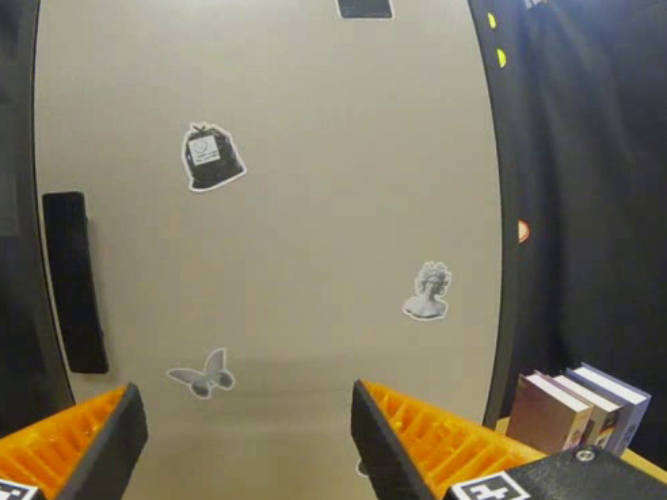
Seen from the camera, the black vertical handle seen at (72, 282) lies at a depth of 25.9 centimetres.
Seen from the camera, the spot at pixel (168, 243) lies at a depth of 27.5 centimetres.
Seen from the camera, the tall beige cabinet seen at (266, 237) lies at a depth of 28.8 centimetres.
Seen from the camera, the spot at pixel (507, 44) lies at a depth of 92.5 centimetres.
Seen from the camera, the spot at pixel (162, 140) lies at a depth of 26.2 centimetres.
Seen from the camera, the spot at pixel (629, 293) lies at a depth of 74.1 centimetres.
